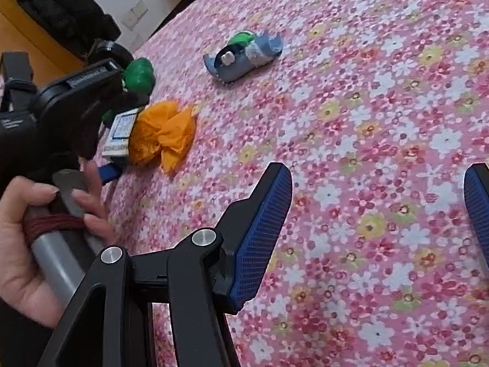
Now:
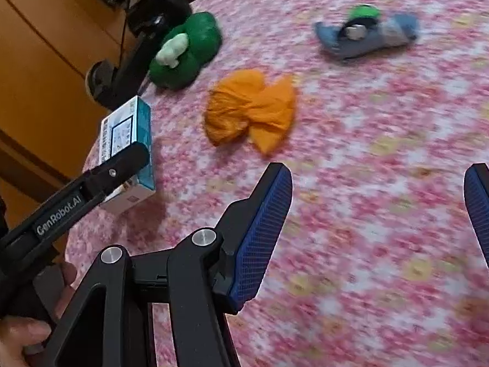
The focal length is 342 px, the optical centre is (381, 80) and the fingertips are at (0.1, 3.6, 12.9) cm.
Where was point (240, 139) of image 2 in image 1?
[154, 161]
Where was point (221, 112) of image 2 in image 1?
[140, 138]
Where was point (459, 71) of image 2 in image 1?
[305, 78]
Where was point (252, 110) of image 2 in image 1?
[161, 136]
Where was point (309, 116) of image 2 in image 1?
[201, 137]
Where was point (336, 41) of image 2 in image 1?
[216, 68]
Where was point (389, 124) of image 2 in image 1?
[252, 134]
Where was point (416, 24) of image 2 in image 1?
[282, 41]
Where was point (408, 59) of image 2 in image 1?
[270, 74]
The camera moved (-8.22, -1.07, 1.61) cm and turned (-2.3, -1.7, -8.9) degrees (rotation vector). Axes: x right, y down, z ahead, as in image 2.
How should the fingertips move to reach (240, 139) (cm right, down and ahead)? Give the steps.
Same point in image 1: (154, 161)
Lens distortion: too large to triangulate
Depth ≈ 21.8 cm
Right of the camera ≈ -9.7 cm
Down from the camera ≈ 4.0 cm
Offset = (right, down, depth) - fingertips = (-9.7, 4.0, 21.8) - (0.1, 3.6, 12.9) = (-9.8, 0.4, 8.9) cm
Is that point where the fingertips would close? no
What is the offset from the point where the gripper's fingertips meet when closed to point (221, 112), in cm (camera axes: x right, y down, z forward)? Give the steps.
Same point in image 1: (140, 138)
Lens distortion: too large to triangulate
Depth ≈ 20.7 cm
Right of the camera ≈ -10.5 cm
Down from the camera ≈ 2.1 cm
Offset = (right, down, depth) - fingertips = (-10.5, 2.1, 20.7) - (0.1, 3.6, 12.9) = (-10.6, -1.5, 7.8) cm
Is that point where the fingertips would close? no
